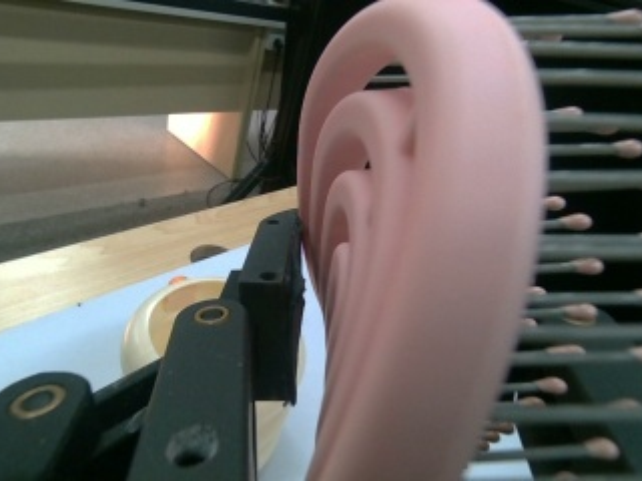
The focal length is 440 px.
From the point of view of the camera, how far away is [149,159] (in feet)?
6.42

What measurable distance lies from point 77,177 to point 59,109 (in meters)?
0.40

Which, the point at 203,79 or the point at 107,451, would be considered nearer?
the point at 107,451

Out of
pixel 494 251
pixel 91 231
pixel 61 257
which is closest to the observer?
pixel 494 251

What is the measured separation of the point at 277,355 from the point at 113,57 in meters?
1.59

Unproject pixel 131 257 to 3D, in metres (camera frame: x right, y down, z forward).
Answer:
(-0.195, 0.017, 0.446)

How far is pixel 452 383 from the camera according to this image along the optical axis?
0.04m

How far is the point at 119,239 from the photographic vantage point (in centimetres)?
46.7

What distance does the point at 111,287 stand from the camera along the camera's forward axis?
404mm

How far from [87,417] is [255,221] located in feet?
1.66

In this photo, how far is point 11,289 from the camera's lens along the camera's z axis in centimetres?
37.3

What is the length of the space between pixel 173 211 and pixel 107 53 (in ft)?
1.92

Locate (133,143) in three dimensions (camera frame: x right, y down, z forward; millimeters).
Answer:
(-884, -459, 2043)

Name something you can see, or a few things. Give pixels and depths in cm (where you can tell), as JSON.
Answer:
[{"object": "cup", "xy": [161, 321], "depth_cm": 25.4}, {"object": "brush", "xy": [418, 249]}]

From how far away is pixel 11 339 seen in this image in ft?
1.04

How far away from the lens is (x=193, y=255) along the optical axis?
1.544 feet

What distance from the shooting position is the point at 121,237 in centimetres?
47.2

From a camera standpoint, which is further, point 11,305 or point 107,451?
point 11,305
